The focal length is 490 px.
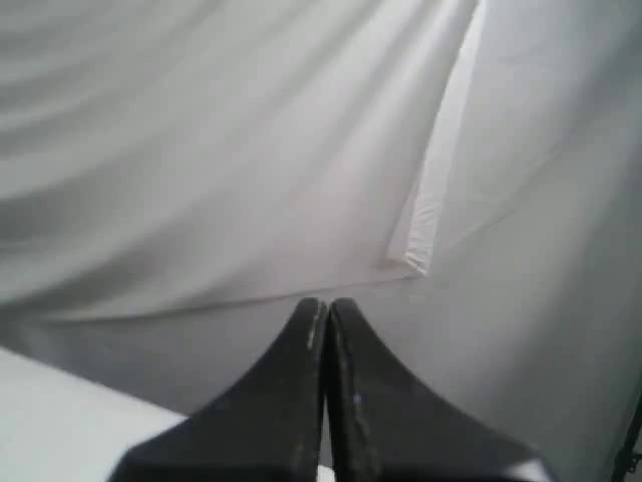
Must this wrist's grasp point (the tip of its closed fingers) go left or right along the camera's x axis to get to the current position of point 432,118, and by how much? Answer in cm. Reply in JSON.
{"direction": "right", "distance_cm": 22.9}

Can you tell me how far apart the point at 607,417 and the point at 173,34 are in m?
1.191

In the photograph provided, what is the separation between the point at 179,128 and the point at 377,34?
0.470 meters

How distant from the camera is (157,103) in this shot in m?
1.099

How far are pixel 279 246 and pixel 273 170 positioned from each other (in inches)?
6.68

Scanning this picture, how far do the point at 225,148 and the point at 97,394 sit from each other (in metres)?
0.545

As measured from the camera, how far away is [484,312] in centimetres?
103.3

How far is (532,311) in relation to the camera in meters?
1.013

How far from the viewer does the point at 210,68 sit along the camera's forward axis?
106.4 centimetres

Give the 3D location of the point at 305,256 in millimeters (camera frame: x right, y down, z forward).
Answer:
(-33, 78, 1093)

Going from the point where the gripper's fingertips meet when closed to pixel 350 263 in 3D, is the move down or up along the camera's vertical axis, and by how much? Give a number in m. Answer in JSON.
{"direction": "down", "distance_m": 0.059}

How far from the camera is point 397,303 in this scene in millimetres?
1071

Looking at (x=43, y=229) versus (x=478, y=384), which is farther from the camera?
(x=43, y=229)

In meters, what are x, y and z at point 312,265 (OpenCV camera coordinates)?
(-0.017, 0.098, 1.093)

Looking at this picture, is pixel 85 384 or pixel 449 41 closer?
pixel 85 384

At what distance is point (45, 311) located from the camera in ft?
4.053

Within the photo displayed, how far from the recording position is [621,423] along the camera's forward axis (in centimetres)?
99.4

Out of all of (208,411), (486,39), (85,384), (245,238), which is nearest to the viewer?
(208,411)

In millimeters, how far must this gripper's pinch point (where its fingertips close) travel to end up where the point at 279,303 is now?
1025

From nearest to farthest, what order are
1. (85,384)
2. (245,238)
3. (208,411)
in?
(208,411)
(85,384)
(245,238)

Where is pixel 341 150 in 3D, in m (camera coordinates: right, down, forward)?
(0.045, -0.150, 1.047)

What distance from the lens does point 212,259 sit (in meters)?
1.135

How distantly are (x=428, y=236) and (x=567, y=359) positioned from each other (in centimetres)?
36.8

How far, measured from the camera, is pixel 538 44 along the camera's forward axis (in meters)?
0.960

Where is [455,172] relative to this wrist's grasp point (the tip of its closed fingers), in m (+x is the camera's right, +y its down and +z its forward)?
(0.276, -0.134, 0.895)

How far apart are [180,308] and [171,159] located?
0.352 metres

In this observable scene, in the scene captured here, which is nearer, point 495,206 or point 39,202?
point 495,206
